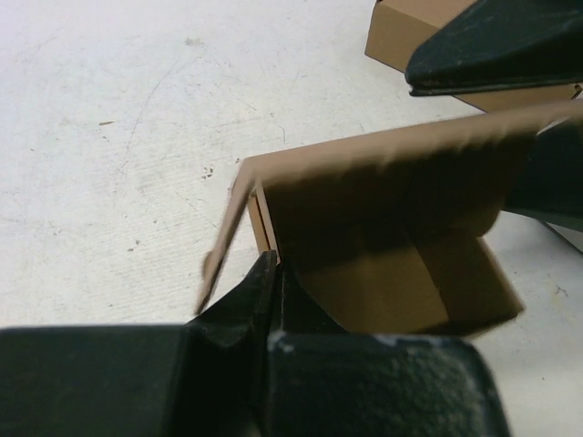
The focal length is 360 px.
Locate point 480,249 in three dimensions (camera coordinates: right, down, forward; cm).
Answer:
(10.1, 1.4, 18.8)

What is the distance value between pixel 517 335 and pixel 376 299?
0.296 ft

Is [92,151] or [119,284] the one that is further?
[92,151]

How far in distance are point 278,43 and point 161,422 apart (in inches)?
15.62

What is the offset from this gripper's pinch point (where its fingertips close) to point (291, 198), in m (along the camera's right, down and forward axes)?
(0.006, -0.029, 0.026)

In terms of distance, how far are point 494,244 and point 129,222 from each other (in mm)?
266

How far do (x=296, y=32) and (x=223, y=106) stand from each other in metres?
0.13

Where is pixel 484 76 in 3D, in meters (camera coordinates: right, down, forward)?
(0.054, -0.041, 0.099)

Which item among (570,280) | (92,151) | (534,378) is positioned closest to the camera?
(534,378)

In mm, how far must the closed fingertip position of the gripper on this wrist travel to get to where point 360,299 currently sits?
104

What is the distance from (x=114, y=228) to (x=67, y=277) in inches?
1.74

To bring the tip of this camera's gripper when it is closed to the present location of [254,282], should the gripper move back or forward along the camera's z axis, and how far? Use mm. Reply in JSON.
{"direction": "back", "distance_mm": 41}

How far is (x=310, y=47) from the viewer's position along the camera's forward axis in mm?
366

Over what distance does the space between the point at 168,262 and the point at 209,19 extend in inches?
11.43

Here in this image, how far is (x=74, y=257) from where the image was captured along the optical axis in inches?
9.87

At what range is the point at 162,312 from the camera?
0.759 feet

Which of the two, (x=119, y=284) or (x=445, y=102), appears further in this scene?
(x=445, y=102)

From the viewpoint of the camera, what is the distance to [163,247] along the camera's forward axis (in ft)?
0.83

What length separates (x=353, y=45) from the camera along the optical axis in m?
0.37

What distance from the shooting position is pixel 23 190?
0.28 meters

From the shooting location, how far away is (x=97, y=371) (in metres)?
0.03

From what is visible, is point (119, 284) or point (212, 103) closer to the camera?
point (119, 284)

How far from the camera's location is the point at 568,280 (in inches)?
9.48

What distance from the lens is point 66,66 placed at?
35.4 cm

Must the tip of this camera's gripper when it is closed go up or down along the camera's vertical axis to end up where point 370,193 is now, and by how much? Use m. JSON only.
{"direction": "up", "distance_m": 0.034}

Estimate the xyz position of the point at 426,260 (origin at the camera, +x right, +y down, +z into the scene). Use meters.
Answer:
(0.092, 0.026, 0.239)

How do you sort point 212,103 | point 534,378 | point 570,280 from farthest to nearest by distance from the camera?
point 212,103, point 570,280, point 534,378
